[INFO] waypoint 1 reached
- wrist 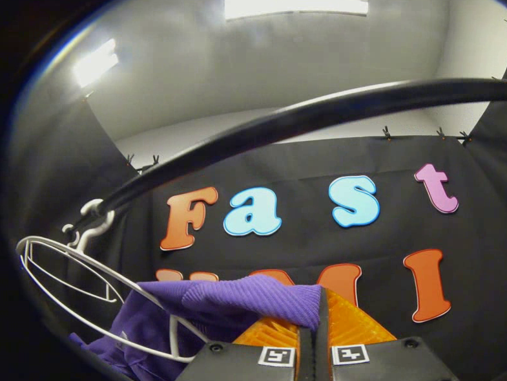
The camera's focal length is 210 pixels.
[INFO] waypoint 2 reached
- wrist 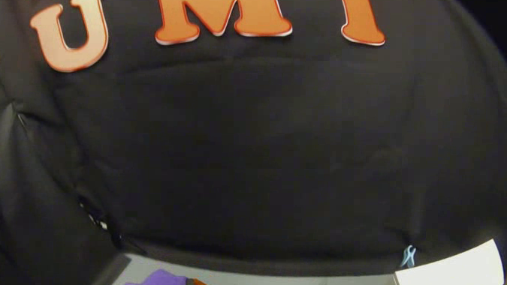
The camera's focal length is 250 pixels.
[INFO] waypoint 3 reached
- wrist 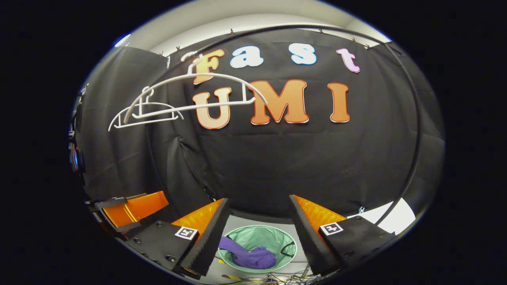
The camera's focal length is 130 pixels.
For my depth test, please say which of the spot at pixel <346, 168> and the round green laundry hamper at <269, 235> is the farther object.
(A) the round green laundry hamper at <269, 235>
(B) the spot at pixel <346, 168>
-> (B) the spot at pixel <346, 168>
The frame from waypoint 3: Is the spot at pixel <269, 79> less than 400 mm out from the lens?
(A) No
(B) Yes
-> (A) No
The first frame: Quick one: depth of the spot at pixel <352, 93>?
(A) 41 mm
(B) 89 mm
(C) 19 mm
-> (B) 89 mm
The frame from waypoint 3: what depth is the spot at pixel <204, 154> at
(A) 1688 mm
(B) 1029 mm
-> (B) 1029 mm
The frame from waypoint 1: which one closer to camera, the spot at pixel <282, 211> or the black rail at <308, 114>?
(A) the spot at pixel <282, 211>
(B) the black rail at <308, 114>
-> (B) the black rail at <308, 114>
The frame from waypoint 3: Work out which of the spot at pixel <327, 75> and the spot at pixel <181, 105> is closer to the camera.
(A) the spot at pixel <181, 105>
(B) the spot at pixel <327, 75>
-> (B) the spot at pixel <327, 75>
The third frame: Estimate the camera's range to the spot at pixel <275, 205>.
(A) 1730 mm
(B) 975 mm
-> (B) 975 mm
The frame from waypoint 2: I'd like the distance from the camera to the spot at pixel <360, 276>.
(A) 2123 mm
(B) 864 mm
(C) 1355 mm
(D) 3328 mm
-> (B) 864 mm
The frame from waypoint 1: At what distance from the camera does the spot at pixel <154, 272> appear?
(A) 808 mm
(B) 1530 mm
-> (A) 808 mm
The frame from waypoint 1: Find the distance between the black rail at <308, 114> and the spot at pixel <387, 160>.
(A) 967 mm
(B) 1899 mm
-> (A) 967 mm
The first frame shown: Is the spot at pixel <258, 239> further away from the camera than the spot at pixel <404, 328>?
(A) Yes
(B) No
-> (A) Yes
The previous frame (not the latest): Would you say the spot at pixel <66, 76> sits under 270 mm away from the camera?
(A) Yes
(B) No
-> (B) No
